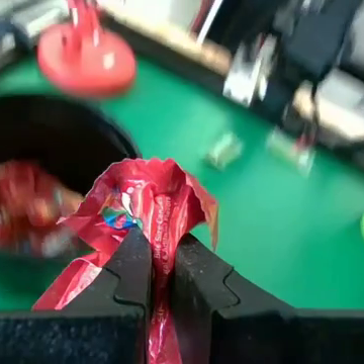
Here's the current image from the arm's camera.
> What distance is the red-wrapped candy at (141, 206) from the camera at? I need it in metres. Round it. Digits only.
0.10
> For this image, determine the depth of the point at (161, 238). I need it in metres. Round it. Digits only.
0.09
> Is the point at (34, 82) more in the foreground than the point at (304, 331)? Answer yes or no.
No
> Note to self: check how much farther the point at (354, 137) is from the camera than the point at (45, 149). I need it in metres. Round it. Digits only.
0.30
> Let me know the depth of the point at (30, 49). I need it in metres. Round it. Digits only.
0.44
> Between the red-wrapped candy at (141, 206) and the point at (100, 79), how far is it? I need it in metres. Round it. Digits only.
0.38
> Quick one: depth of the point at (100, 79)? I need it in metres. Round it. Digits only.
0.44
